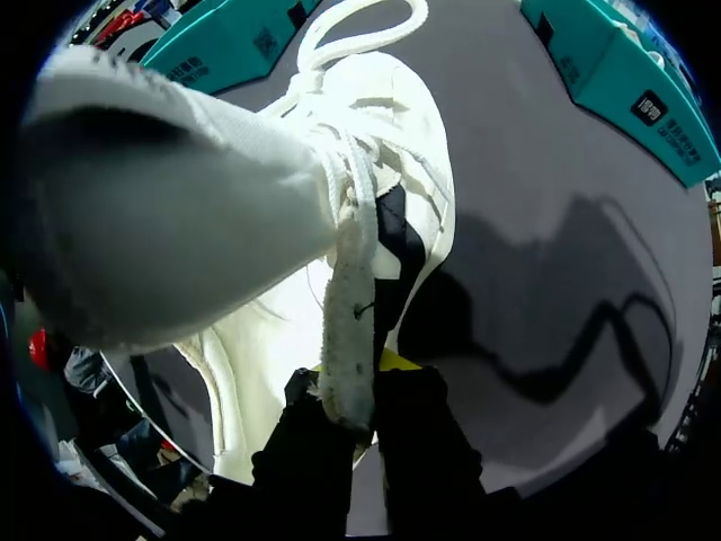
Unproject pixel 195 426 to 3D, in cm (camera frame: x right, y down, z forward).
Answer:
(-24.6, 24.2, 21.3)

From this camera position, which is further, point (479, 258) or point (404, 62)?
point (404, 62)

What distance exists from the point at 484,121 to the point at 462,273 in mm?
145

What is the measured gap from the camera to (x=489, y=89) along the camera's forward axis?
178 millimetres

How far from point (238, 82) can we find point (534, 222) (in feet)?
1.35

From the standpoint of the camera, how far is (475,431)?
0.498ft

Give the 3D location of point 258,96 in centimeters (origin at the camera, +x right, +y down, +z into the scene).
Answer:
(-14.0, -21.3, 23.6)

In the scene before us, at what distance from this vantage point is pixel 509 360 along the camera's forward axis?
0.15 m

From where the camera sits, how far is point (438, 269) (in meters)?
0.17

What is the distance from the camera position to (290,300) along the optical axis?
0.609ft

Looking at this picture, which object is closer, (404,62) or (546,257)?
(546,257)

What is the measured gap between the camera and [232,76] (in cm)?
22.7

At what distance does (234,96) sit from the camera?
24.8 centimetres

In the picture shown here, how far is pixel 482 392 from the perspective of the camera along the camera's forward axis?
0.511 feet

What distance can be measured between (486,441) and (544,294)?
0.14 m

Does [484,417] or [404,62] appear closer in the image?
[484,417]

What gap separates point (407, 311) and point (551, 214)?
0.15 m

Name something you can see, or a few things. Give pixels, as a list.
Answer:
- shoe (389, 169)
